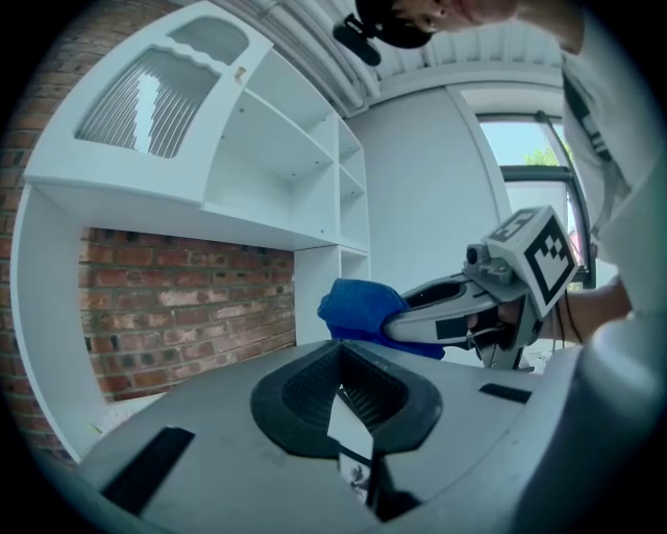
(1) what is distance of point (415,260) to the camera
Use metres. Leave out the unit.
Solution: 0.972
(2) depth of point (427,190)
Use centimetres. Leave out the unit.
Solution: 93.6
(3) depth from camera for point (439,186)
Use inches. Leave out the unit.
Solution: 35.3
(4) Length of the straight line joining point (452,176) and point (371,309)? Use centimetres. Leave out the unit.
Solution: 122.1
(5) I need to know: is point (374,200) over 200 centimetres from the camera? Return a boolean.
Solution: false
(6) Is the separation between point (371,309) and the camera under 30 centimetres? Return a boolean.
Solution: true
